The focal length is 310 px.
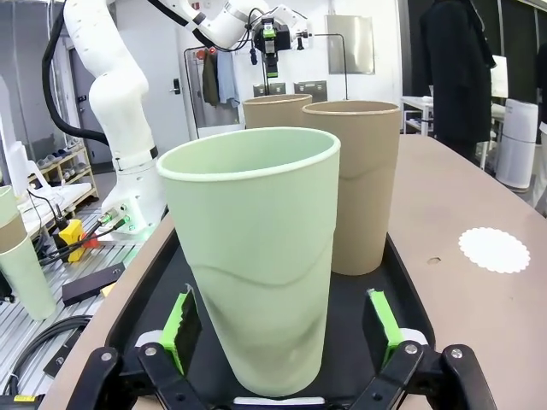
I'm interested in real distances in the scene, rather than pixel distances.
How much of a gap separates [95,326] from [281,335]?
0.687ft

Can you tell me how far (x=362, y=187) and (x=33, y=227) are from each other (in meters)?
0.859

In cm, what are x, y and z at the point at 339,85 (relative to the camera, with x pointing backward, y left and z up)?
(-366.2, -78.4, 161.0)

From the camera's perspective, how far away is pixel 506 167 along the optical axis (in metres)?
2.344

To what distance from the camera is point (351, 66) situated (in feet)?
11.657

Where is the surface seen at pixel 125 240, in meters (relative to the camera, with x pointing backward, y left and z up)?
(-0.672, 0.361, -0.065)

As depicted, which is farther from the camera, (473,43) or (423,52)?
(423,52)

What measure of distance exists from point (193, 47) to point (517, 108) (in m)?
3.669

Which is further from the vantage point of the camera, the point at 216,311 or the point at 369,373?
the point at 369,373

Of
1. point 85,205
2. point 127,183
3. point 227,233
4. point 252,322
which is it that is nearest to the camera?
point 227,233

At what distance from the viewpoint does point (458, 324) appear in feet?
0.716

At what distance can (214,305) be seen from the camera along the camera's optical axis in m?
0.148

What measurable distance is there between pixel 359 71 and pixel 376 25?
68.8 cm

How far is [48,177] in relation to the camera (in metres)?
2.414

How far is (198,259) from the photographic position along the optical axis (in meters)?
0.131

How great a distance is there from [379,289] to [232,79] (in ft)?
12.506

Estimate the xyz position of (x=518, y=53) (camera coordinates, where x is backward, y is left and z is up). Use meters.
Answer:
(-3.129, -3.551, 2.355)

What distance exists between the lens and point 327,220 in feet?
0.440

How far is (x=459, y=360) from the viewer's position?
0.259 feet

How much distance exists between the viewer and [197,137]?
3.966 meters

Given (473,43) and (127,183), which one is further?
(473,43)

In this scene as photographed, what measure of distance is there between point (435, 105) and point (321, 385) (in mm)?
2239

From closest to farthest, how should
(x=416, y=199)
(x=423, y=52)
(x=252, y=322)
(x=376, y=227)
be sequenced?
1. (x=252, y=322)
2. (x=376, y=227)
3. (x=416, y=199)
4. (x=423, y=52)
